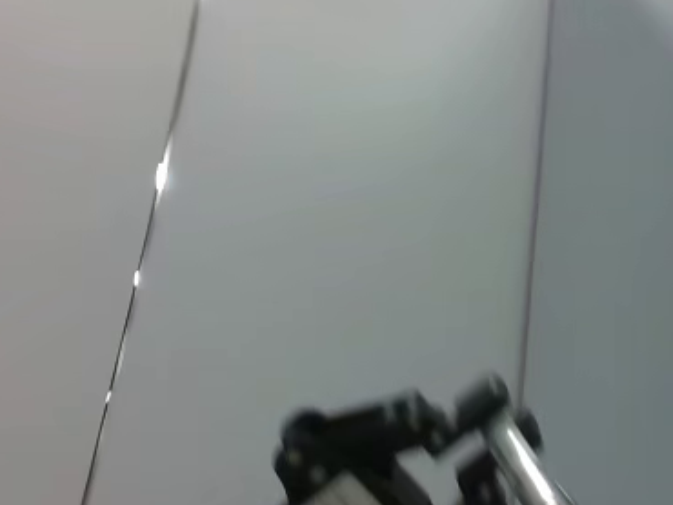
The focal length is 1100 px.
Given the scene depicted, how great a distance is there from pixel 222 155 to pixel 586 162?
346mm

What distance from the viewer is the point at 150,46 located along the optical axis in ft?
3.12

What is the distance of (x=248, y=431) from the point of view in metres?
0.90

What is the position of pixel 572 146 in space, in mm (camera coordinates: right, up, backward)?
(232, 105, -1070)

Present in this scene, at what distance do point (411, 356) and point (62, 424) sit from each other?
1.002ft

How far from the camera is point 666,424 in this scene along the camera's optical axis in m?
0.83

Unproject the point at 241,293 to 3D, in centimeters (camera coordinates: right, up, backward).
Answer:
(-7.9, -3.4, -92.8)

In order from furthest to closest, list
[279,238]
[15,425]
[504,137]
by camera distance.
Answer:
[504,137]
[279,238]
[15,425]

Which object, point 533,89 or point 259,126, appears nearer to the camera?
point 259,126

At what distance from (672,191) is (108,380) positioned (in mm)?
483

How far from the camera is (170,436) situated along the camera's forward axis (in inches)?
34.19

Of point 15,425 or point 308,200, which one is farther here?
point 308,200

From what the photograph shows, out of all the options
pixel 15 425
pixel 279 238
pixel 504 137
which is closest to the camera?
pixel 15 425

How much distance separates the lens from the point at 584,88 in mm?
1081

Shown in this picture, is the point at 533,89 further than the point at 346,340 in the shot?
Yes

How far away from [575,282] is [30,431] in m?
0.48

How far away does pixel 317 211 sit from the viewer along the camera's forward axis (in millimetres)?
982

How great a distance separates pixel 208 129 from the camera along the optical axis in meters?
0.96

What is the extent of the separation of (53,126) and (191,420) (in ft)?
0.84

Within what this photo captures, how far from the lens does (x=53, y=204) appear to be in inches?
34.62

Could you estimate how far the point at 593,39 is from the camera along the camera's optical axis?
1.09 m

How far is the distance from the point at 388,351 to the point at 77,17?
1.249 ft

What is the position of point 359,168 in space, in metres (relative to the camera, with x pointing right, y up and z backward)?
(0.021, 0.078, -1.014)
